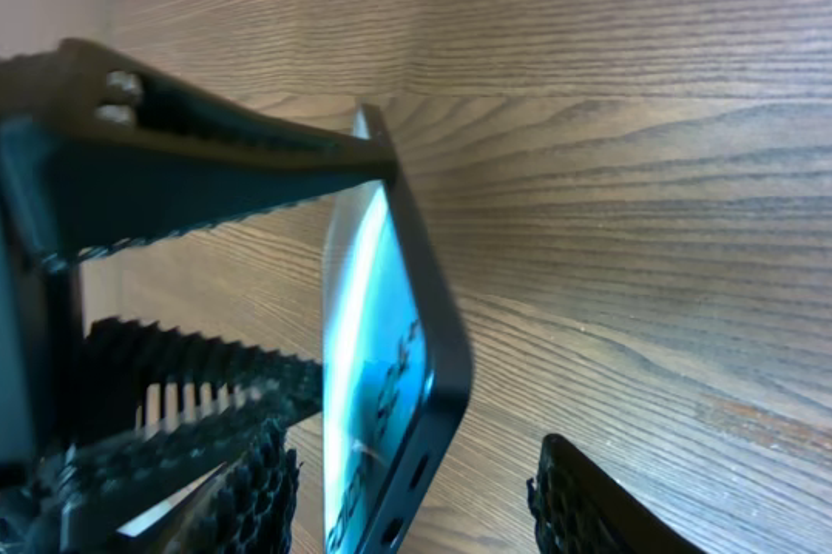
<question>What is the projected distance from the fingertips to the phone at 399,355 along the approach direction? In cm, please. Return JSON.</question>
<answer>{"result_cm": 0.7}</answer>
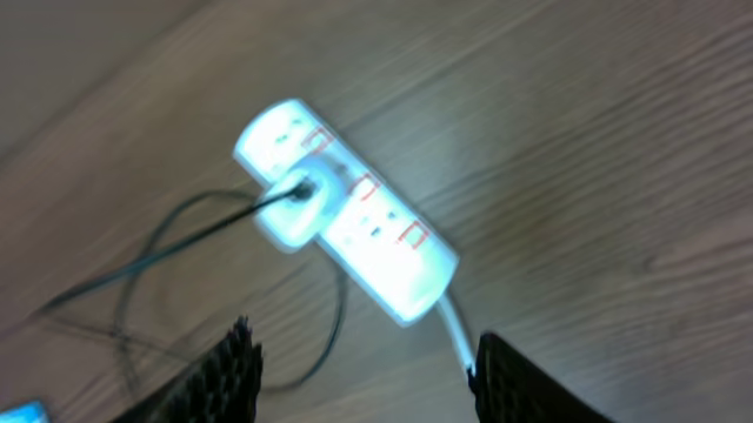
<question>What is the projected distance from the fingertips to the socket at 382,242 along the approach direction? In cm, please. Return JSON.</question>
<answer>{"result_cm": 19.0}</answer>
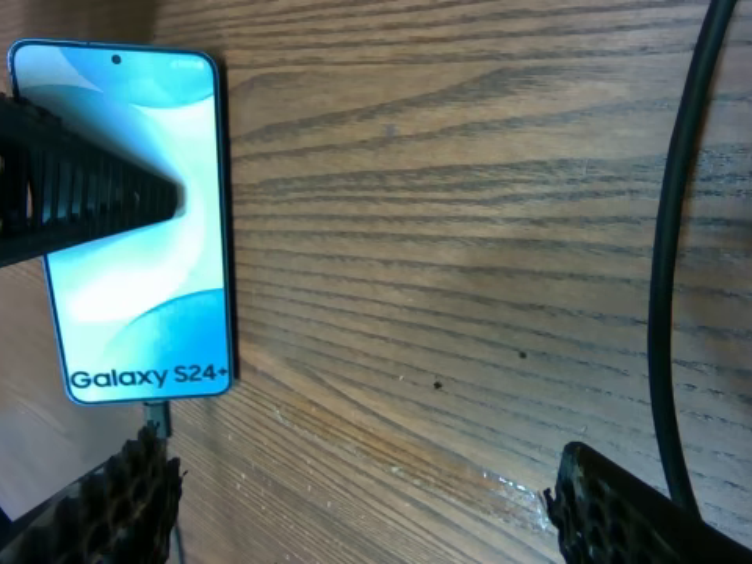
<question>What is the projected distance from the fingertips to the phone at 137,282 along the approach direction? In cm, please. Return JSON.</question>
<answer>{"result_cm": 12.9}</answer>
